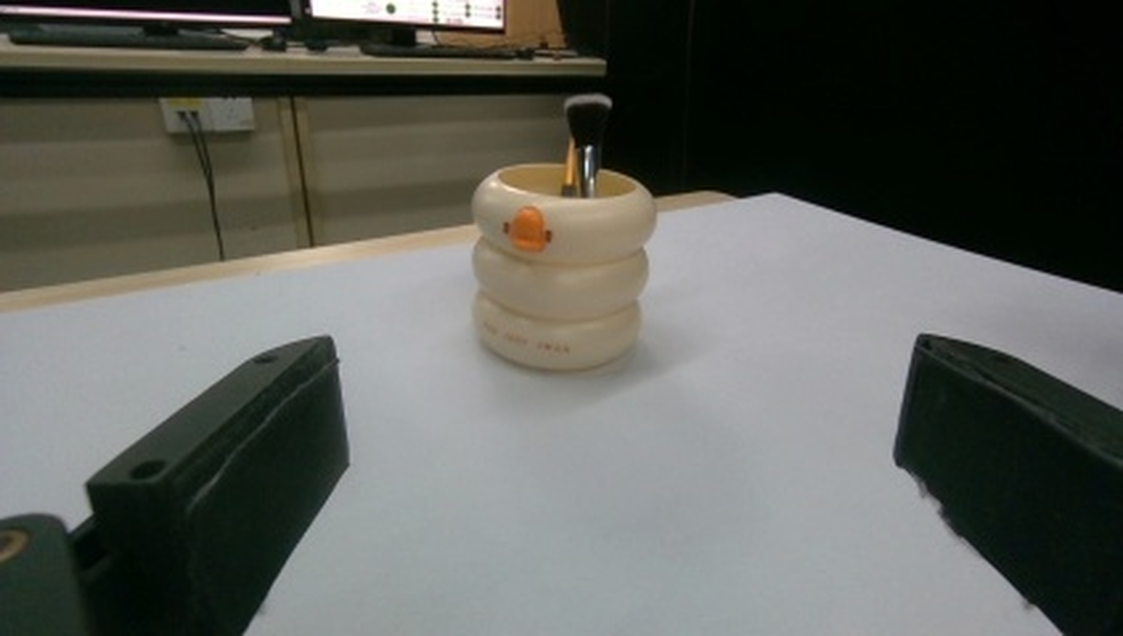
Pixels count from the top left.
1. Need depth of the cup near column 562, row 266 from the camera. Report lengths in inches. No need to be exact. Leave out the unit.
12
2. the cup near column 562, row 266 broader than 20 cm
no
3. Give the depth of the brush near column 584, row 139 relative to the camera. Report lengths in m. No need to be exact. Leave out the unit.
0.34
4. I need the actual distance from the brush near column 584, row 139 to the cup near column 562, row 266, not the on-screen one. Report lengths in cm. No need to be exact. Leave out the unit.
9
